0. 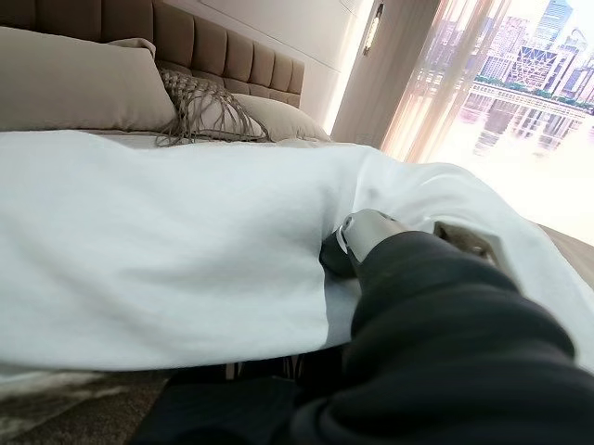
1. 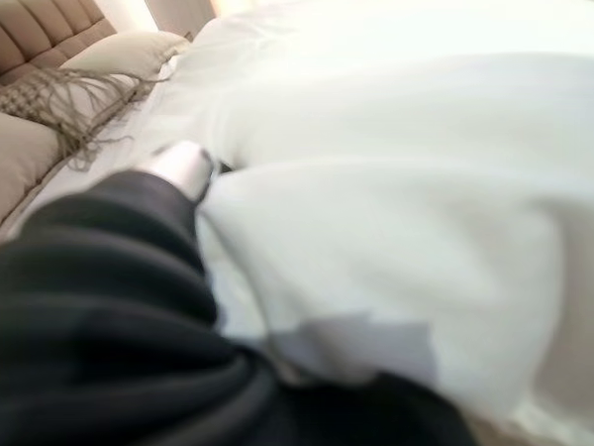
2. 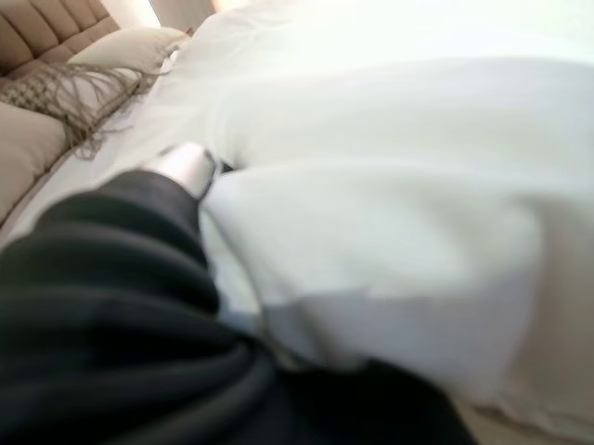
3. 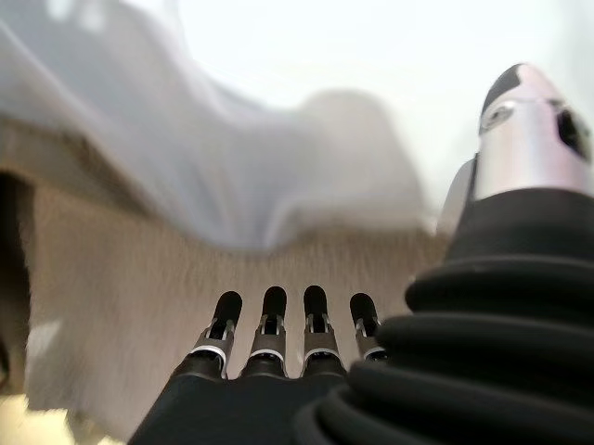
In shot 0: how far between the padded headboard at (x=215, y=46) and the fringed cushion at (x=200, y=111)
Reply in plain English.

Roughly 51.6 centimeters in a straight line.

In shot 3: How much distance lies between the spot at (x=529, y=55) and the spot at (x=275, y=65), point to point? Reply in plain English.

~10.2 centimeters

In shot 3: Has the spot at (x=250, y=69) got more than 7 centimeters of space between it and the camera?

yes

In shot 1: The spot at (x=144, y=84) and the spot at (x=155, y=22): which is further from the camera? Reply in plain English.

The spot at (x=155, y=22) is farther.

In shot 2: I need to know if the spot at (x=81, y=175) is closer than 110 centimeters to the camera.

yes

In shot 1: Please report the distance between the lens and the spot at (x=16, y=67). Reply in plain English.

Close to 94.1 centimeters.

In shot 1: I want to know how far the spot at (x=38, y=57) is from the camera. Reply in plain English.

It's roughly 103.2 centimeters from the lens.

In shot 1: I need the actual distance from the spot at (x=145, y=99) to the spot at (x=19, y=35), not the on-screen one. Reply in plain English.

Close to 57.9 centimeters.

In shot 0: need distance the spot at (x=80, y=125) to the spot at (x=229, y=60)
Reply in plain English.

85.7 centimeters

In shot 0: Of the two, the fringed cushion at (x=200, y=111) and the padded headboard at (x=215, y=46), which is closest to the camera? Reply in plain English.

The fringed cushion is nearer the lens.

